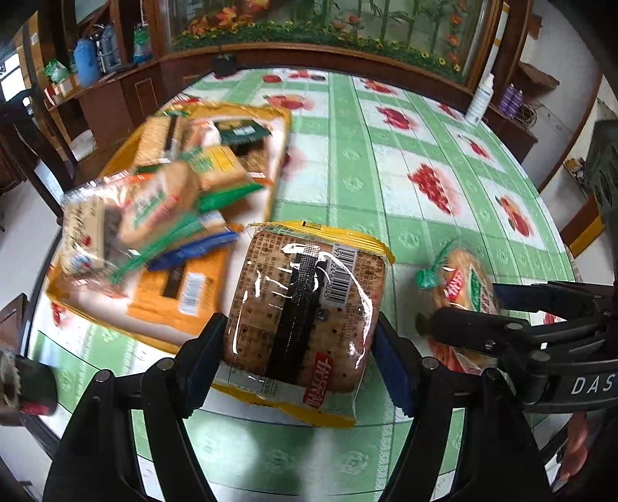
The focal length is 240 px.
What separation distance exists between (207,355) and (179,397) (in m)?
0.02

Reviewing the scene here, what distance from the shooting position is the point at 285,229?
11.5 cm

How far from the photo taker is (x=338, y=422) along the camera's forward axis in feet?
0.29

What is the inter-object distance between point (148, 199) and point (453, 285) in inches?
7.69

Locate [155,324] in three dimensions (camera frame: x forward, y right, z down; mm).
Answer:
(151, -107, 54)

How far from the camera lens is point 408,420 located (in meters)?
0.13

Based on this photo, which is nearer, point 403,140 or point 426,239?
point 426,239

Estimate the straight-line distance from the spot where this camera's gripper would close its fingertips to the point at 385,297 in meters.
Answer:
0.09

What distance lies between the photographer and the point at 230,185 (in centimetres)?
16.3

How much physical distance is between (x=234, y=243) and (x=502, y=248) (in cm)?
31.8

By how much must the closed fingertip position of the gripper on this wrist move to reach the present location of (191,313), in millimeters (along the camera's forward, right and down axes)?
(15, -71, 6)

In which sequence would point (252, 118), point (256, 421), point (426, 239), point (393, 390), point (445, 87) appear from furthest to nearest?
point (445, 87), point (252, 118), point (426, 239), point (256, 421), point (393, 390)

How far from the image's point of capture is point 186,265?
0.530 feet

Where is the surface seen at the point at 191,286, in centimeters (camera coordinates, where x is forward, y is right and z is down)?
(15.5, -7.4, 2.3)

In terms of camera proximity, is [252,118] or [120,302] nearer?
[120,302]

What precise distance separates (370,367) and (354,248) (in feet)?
0.32

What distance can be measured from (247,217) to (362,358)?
0.515 feet

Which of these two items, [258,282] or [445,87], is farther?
[445,87]

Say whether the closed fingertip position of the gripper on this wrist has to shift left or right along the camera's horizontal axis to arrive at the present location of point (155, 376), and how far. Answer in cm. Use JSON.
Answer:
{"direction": "left", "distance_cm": 4.9}

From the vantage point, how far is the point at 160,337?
0.482 feet

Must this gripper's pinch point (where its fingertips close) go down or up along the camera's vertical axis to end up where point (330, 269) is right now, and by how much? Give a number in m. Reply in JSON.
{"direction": "up", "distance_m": 0.027}

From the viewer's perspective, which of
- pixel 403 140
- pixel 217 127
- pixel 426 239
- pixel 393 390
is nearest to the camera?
pixel 393 390

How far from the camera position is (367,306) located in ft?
0.34

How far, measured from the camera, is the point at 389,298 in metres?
0.18

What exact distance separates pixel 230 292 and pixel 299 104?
0.35 metres

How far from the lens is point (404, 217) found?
23.0 centimetres

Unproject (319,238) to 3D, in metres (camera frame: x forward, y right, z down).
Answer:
(0.112, 0.010, -0.007)
